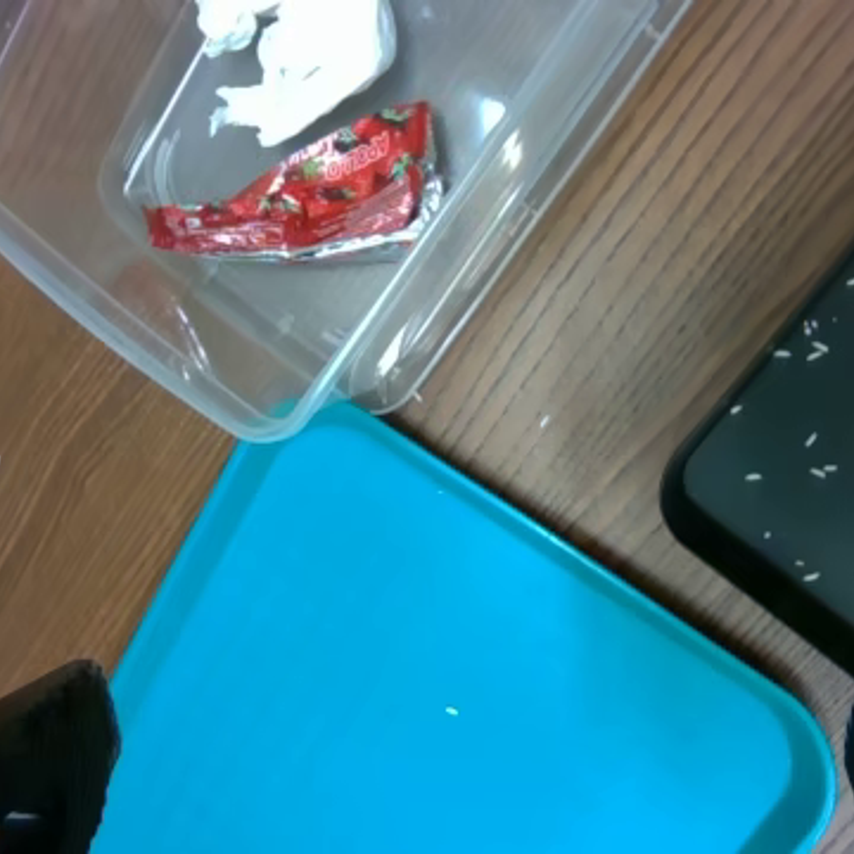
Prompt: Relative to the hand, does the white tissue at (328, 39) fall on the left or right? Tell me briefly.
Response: Looks like left.

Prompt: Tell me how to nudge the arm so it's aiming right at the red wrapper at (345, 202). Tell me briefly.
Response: Just 0.058 meters to the left and 0.021 meters up.

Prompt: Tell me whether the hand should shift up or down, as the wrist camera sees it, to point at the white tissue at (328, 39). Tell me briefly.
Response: In the picture, up.

